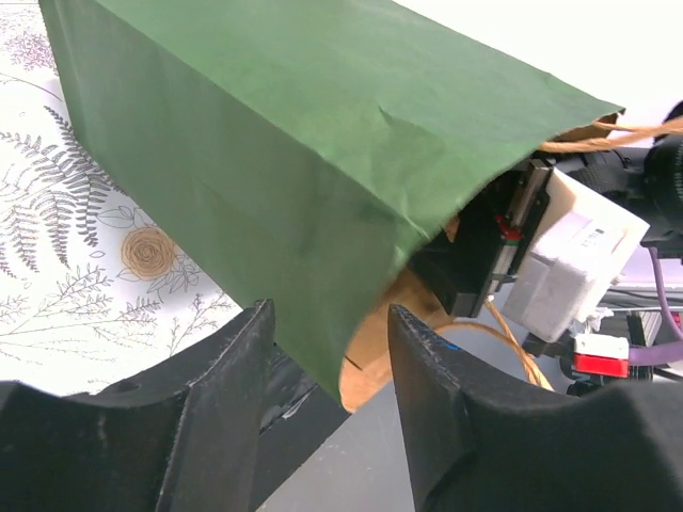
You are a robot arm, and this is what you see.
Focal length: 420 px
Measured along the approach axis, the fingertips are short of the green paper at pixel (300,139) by 30mm.
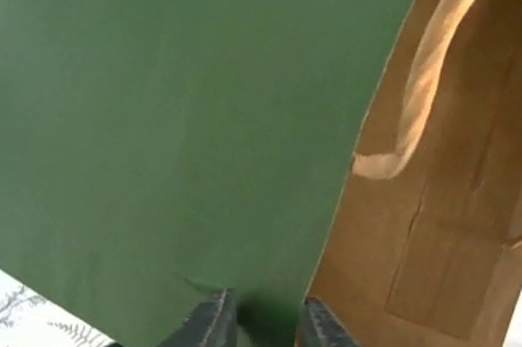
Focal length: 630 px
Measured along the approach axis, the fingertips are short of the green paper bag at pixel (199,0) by 94mm.
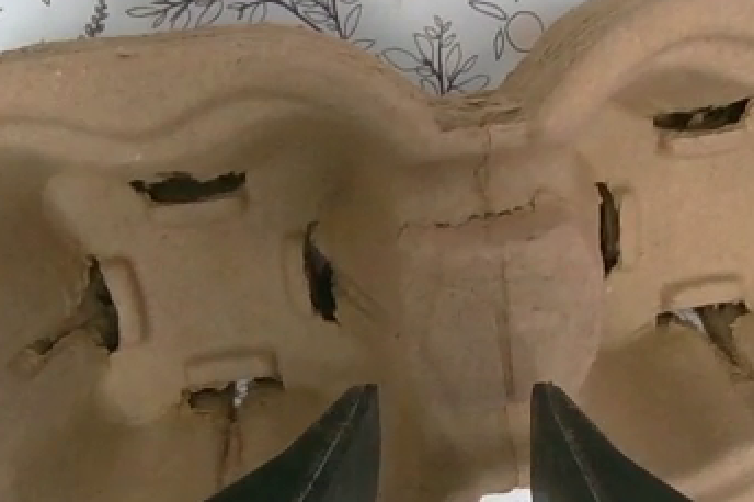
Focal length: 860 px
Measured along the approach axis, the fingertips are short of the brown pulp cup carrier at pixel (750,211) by 54mm.
